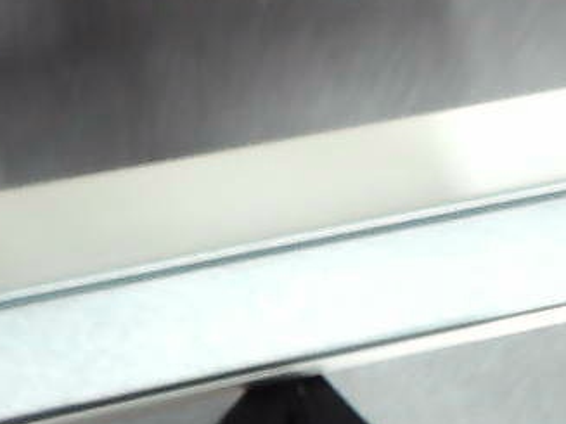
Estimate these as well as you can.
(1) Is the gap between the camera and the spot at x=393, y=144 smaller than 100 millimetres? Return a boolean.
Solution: False
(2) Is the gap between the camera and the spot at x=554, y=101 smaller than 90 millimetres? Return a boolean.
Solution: False
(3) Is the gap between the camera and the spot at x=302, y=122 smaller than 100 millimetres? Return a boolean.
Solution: False
